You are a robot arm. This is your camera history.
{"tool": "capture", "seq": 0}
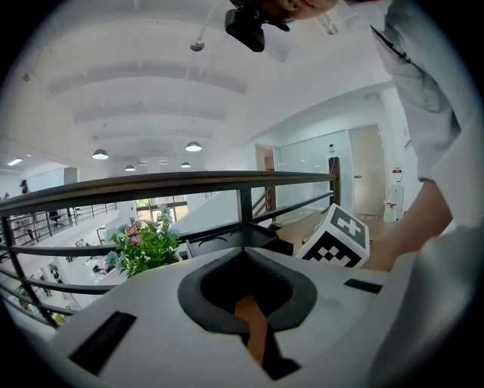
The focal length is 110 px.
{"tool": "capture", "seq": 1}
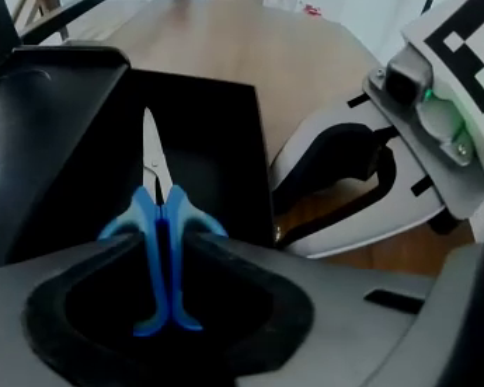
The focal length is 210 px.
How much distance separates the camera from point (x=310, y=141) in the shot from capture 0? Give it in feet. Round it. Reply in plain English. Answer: I'd estimate 12 ft.
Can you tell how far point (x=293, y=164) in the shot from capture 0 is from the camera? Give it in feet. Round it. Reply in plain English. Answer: Approximately 15 ft.
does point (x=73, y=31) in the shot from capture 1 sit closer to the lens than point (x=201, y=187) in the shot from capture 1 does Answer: No
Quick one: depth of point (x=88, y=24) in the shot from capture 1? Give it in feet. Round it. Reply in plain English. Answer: It's roughly 6 ft from the lens.
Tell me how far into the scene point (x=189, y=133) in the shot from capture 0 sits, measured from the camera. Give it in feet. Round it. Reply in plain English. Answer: Estimated at 15 ft.
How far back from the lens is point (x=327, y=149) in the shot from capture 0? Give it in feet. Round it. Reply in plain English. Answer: Point (x=327, y=149) in the shot from capture 0 sits about 11 ft away.
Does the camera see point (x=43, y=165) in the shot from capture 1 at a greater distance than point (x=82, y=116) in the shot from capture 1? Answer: No
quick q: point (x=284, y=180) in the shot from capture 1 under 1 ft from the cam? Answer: Yes
